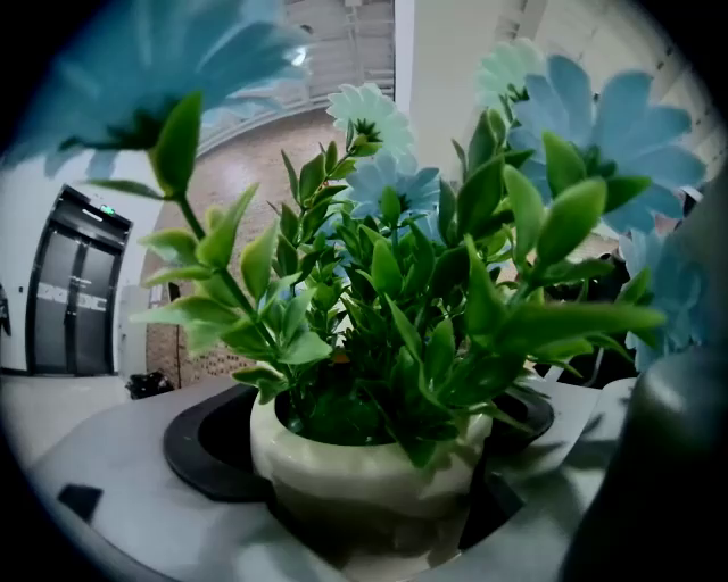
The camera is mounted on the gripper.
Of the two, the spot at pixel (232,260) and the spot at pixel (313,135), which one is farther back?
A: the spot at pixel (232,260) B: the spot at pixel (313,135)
B
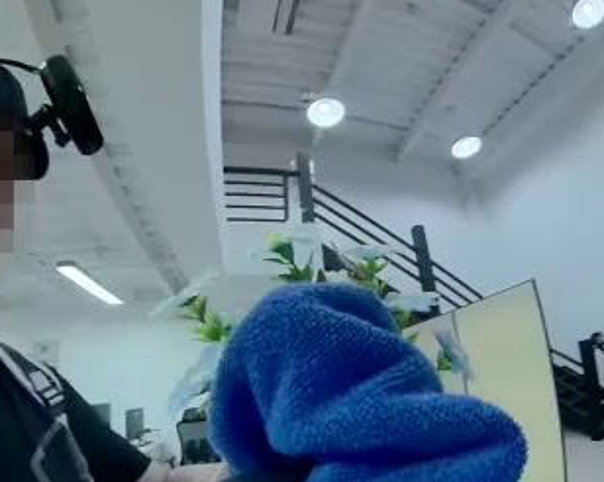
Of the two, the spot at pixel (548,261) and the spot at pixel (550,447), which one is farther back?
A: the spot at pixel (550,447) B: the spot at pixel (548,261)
B
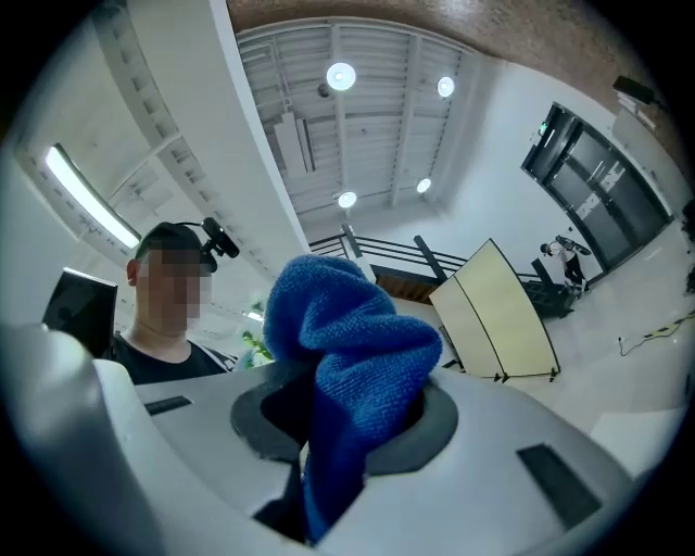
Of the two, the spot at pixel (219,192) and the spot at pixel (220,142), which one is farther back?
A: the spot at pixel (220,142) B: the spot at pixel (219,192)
B
